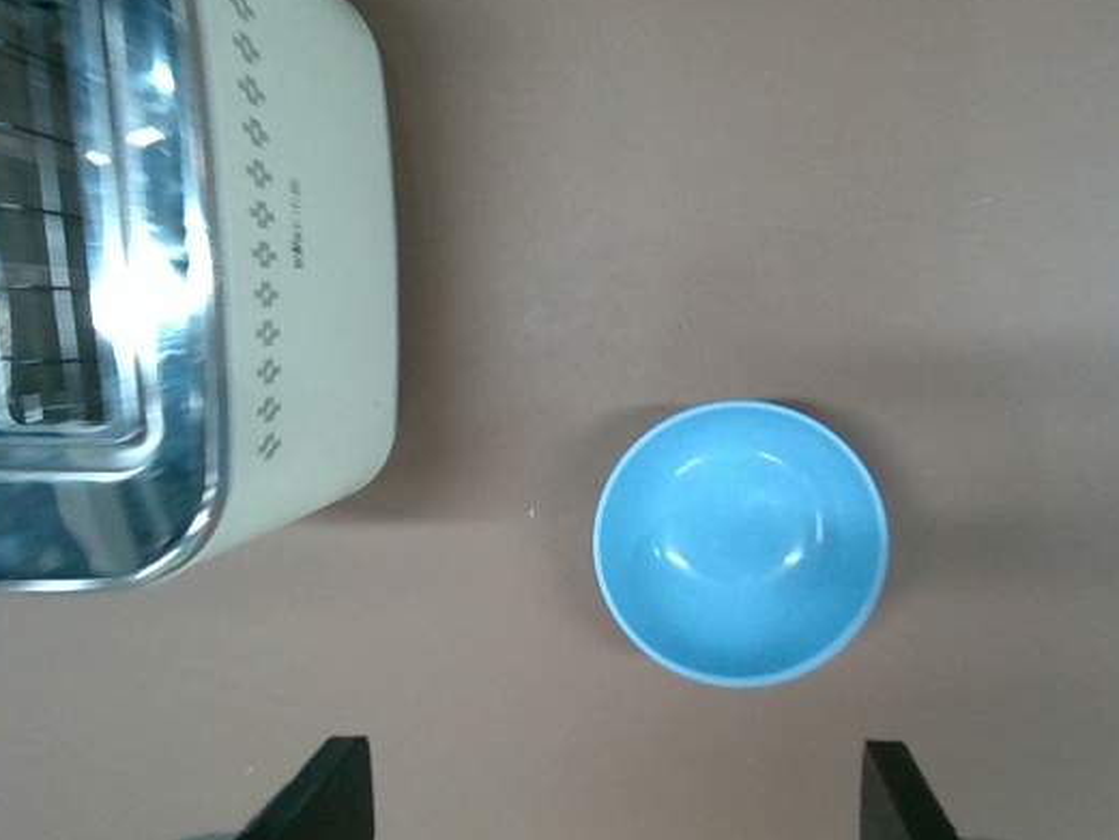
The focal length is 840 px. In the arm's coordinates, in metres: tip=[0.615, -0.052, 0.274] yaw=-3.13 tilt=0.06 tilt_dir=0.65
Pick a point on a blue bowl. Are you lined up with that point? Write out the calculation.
Blue bowl: at (739, 520)
Where the gripper would land: (674, 533)
Error right in the picture: about 0.033 m
Error up in the picture: about 0.006 m
Picture right, in the arm's axes = (cos(yaw), sin(yaw)) = (cos(-3.13), sin(-3.13)) = (-1.000, -0.012)
Picture up, in the arm's axes = (-sin(yaw), cos(yaw)) = (0.012, -1.000)
Move = error right * picture right + error up * picture up = 0.033 * (-1.000, -0.012) + 0.006 * (0.012, -1.000) = (-0.033, -0.006) m
Target = tip + move = (0.615, -0.052) + (-0.033, -0.006) = (0.582, -0.058) m
Length of the move = sqrt((-0.033)^2 + (-0.006)^2) = 0.034 m
Lined up (within 0.02 m)? 0.034 >= 0.02, so no
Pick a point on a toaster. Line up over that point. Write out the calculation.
Toaster: at (185, 278)
Where the gripper would land: (674, 533)
Error right in the picture: about -0.142 m
Error up in the picture: about 0.113 m
Picture right, in the arm's axes = (cos(yaw), sin(yaw)) = (cos(-3.13), sin(-3.13)) = (-1.000, -0.012)
Picture up, in the arm's axes = (-sin(yaw), cos(yaw)) = (0.012, -1.000)
Move = error right * picture right + error up * picture up = -0.142 * (-1.000, -0.012) + 0.113 * (0.012, -1.000) = (0.143, -0.111) m
Target = tip + move = (0.615, -0.052) + (0.143, -0.111) = (0.758, -0.163) m
Length of the move = sqrt(0.143^2 + (-0.111)^2) = 0.181 m
Lined up already (within 0.02 m)? 0.181 >= 0.02, so no
